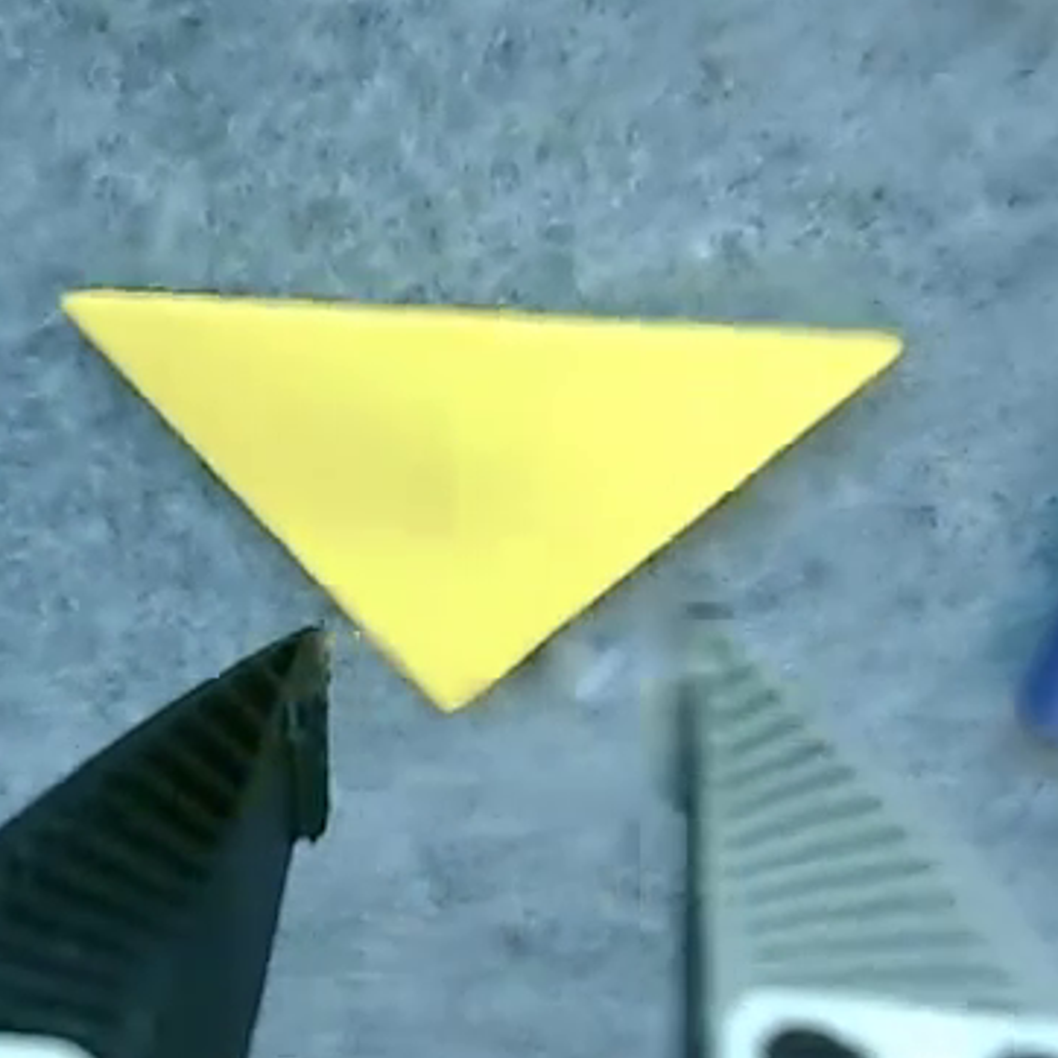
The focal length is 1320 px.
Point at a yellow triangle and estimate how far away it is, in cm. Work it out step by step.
Position in the image: (469, 472)
Opposite edges: (460, 706), (483, 309)
Apparent span = √((483 − 460)² + (706 − 309)²) = 398 px
Actual span ≈ 5.1 cm
Distance = focal length × actual span ÷ apparent span = 1320 × 5.1 ÷ 398 = 16.9 cm
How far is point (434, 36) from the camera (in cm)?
14.9
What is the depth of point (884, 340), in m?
0.150
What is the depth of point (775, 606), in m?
0.162
